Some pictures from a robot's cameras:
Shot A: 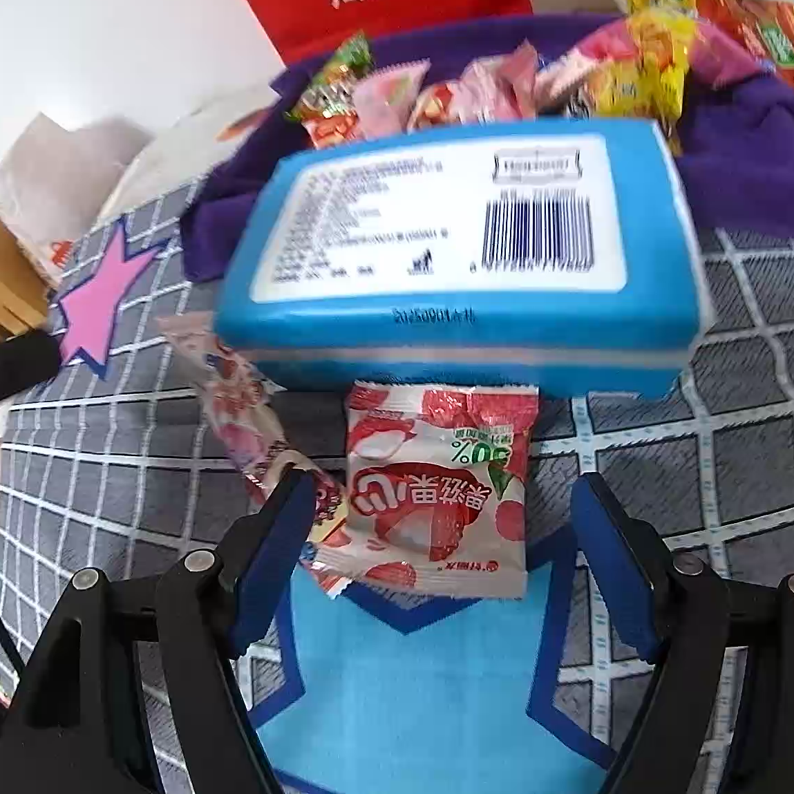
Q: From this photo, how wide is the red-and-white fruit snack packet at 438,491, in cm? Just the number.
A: 5.7
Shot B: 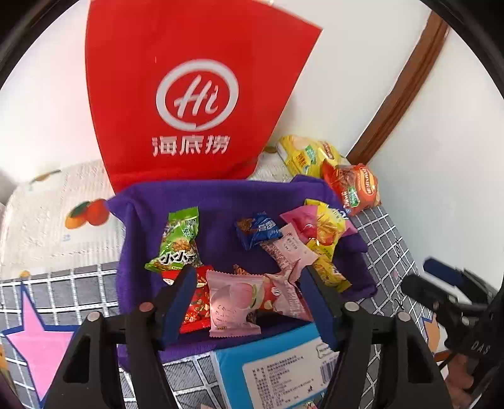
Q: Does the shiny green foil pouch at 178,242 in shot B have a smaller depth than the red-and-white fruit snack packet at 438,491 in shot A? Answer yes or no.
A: no
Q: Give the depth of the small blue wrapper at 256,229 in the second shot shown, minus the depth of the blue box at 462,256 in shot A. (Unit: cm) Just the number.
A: 14.2
